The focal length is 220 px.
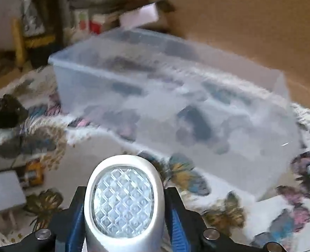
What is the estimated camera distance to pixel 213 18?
14.57 inches

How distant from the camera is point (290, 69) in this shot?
14.00 inches

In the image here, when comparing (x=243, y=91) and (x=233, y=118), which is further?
(x=243, y=91)

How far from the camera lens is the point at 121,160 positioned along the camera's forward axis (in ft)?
0.353

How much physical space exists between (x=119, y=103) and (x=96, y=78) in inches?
1.30

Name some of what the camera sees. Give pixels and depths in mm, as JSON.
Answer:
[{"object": "white handheld light", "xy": [124, 224], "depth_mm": 93}, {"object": "white charger plug", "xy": [1, 192], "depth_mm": 126}, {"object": "small dark box", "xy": [26, 173], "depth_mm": 168}]

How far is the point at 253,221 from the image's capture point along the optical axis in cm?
17.1

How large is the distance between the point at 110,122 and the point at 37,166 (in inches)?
3.50

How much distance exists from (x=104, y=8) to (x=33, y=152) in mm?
268

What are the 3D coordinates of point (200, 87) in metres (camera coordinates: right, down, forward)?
(0.073, -0.061, 0.334)

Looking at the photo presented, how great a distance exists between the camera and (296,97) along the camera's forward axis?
1.234 feet

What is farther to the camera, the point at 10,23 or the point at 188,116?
the point at 10,23

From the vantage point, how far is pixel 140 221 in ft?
0.310

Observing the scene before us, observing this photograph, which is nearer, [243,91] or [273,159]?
[273,159]

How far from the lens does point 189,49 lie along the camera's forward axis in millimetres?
302

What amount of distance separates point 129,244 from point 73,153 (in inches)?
5.49

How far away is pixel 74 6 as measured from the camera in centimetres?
32.7

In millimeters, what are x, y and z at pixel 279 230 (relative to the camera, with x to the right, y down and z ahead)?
(122, 94, 164)
